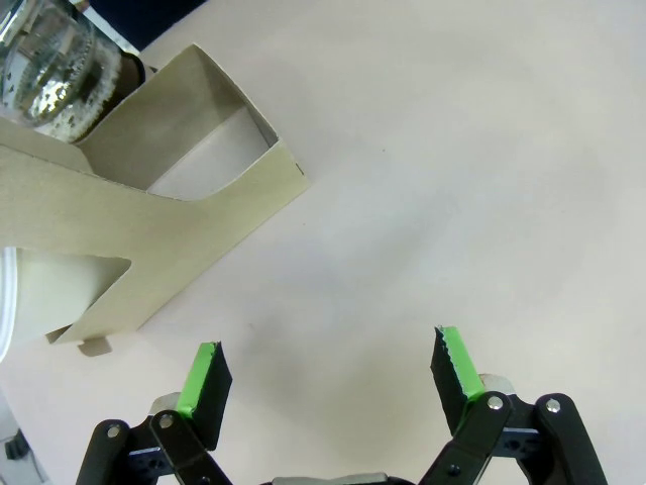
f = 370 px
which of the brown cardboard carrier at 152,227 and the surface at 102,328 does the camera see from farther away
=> the surface at 102,328
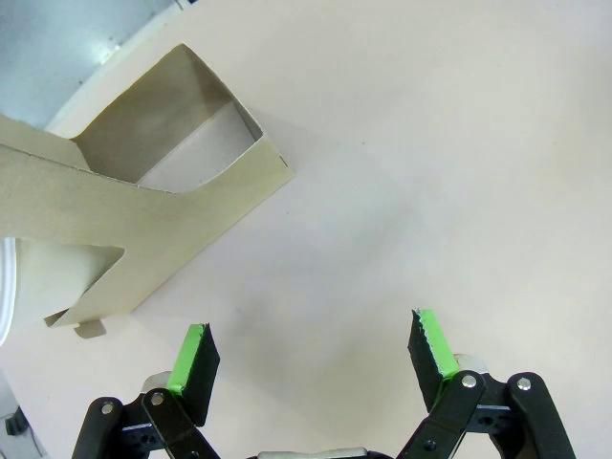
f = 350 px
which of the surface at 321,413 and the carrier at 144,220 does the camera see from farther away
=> the surface at 321,413
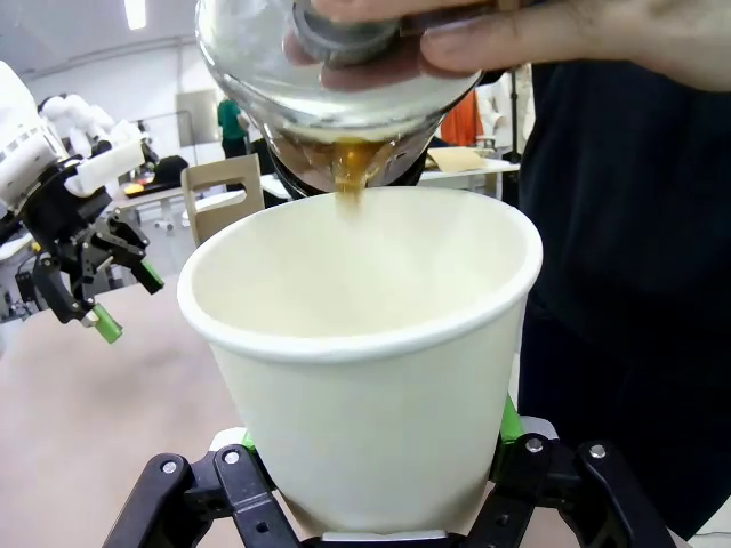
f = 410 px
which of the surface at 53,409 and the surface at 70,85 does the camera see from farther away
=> the surface at 70,85
